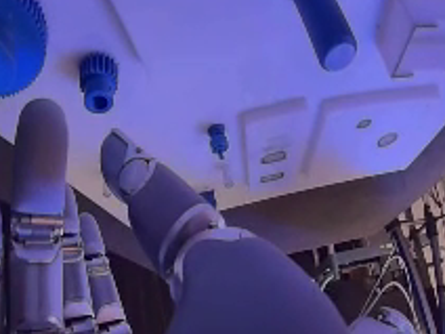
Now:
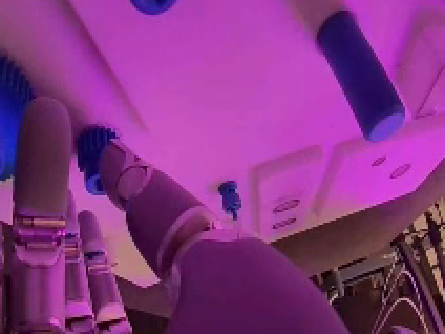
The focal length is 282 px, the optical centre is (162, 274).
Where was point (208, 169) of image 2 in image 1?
[198, 109]
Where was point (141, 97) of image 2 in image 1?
[135, 28]
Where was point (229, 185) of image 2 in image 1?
[217, 128]
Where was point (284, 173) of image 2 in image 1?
[269, 120]
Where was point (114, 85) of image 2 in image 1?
[113, 17]
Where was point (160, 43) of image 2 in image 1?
out of view
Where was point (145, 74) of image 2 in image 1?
[138, 7]
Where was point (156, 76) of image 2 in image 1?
[147, 10]
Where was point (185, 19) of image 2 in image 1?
out of view
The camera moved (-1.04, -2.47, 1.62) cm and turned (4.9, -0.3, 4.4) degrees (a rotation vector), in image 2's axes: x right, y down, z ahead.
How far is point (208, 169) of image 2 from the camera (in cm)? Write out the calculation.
Match in image 1: (198, 109)
Lens distortion: too large to triangulate
Depth by eye: about 17.3 cm
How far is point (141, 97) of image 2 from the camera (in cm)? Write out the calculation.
Match in image 1: (135, 28)
Lens distortion: too large to triangulate
Depth by eye: about 10.3 cm
